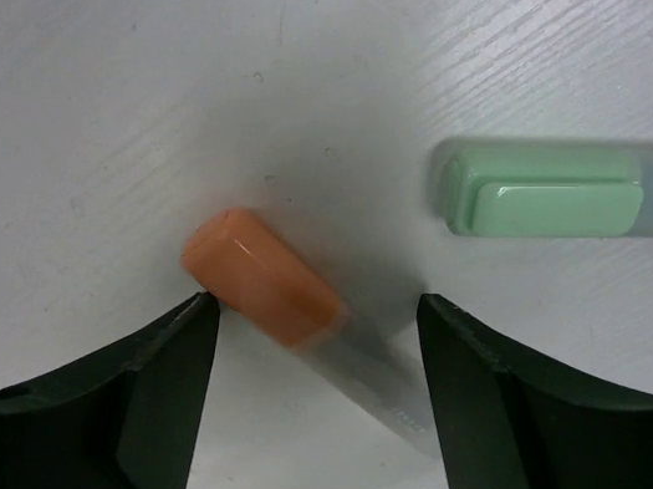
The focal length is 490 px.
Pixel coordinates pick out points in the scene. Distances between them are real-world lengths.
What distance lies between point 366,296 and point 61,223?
0.090 metres

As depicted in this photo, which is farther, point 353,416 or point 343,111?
point 353,416

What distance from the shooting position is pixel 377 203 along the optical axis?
0.134 metres

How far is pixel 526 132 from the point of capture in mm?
125

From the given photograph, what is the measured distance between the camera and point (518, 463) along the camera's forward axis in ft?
0.247

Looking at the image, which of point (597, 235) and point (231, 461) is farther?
point (231, 461)

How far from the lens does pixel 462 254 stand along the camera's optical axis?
0.142 m

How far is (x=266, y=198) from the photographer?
132 millimetres

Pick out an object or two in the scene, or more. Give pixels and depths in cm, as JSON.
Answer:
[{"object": "orange marker", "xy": [265, 276], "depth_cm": 12.9}, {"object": "green marker", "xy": [542, 190], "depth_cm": 11.8}]

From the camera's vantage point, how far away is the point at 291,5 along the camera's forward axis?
0.355 ft

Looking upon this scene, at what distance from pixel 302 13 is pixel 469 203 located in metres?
0.059

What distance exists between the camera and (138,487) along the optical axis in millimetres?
87

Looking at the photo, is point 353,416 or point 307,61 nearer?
point 307,61

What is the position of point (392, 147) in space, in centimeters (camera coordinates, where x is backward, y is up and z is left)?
(-12.6, 2.5, -1.7)

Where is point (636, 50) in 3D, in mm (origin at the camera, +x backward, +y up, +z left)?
(-115, 46, -73)

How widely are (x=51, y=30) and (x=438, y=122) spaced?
9.4 centimetres

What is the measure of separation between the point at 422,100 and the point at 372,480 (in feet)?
0.490

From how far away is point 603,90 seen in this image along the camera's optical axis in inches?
4.72
